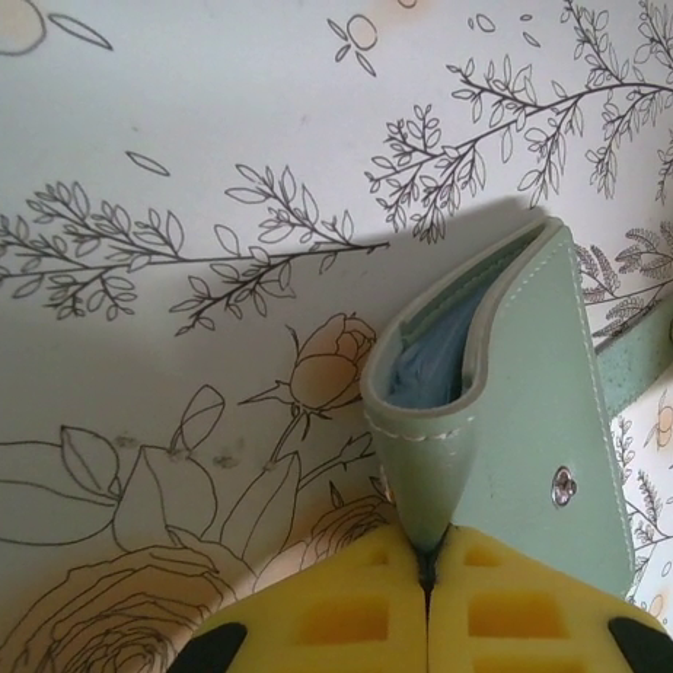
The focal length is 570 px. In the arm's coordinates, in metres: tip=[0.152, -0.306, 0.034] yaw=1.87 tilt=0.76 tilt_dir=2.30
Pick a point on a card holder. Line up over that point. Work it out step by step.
Card holder: at (528, 395)
Going straight down, the gripper lands at: (354, 516)
Error right in the picture ≈ 0.026 m
Error up in the picture ≈ 0.023 m
Picture right, in the arm's axes = (cos(yaw), sin(yaw)) = (cos(1.87), sin(1.87)) = (-0.295, 0.956)
Picture up, in the arm's axes = (-sin(yaw), cos(yaw)) = (-0.956, -0.295)
Move = error right × picture right + error up × picture up = 0.026 × (-0.295, 0.956) + 0.023 × (-0.956, -0.295) = (-0.030, 0.018) m
Target = tip + move = (0.152, -0.306) + (-0.030, 0.018) = (0.122, -0.288) m
Length of the move = √((-0.030)² + 0.018²) = 0.035 m
Lined up already (within 0.02 m)? 0.035 ≥ 0.02, so no
